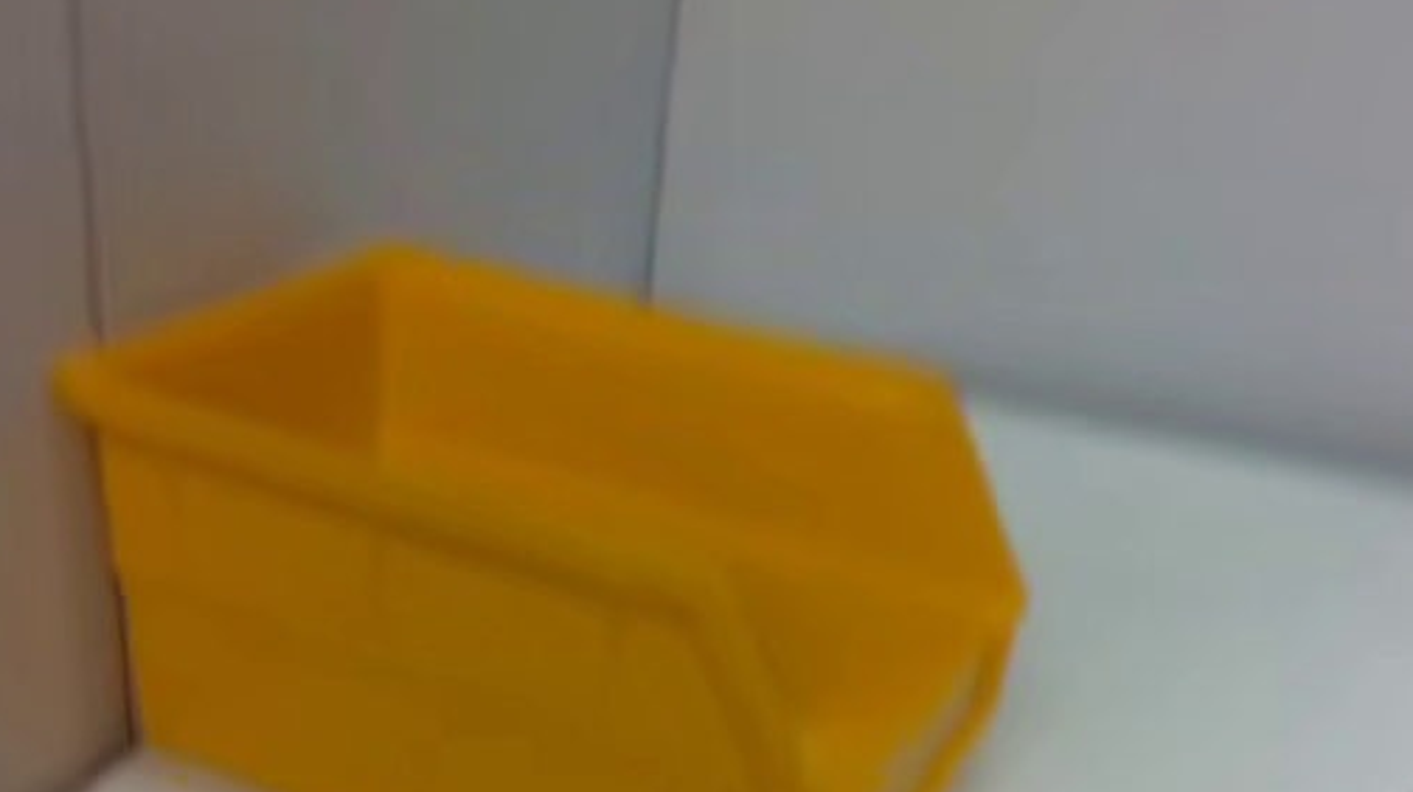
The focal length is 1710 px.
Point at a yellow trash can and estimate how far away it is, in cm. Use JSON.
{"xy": [610, 599], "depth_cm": 36.6}
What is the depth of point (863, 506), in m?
0.469
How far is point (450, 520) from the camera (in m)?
0.376
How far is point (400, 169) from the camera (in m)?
0.549
